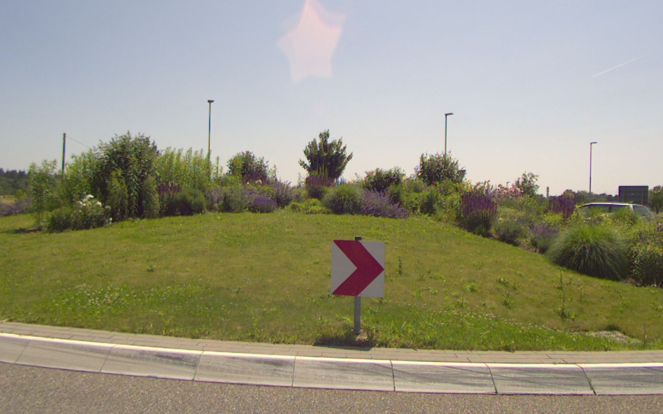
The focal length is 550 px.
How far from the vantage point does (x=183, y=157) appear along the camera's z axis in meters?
15.0

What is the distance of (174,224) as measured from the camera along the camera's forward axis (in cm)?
1027

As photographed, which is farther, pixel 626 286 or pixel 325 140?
pixel 325 140

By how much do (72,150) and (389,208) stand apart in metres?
7.35

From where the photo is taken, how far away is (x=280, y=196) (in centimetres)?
1431

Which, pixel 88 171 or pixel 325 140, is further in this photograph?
pixel 325 140

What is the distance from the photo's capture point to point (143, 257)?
317 inches

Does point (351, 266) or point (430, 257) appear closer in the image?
point (351, 266)

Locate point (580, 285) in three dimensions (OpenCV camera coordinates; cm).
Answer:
(351, 107, 812)

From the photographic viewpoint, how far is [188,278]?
6988mm

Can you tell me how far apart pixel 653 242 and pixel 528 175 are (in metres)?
57.2

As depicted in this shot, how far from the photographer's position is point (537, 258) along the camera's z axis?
367 inches

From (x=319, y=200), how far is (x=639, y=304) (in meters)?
7.33

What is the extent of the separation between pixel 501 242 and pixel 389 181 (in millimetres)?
4014

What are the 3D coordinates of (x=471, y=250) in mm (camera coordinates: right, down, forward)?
(2332, 695, 9506)

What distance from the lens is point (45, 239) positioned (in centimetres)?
941

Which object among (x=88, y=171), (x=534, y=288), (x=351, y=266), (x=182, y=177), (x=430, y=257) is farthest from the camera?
(x=182, y=177)

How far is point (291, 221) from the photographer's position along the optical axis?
35.2 ft

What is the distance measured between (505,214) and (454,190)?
233cm

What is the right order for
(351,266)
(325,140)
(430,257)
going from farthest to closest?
(325,140)
(430,257)
(351,266)

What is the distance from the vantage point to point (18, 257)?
812cm

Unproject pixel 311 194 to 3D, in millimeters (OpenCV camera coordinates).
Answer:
(-564, -332, 15246)

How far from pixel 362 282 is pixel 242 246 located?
13.0 ft
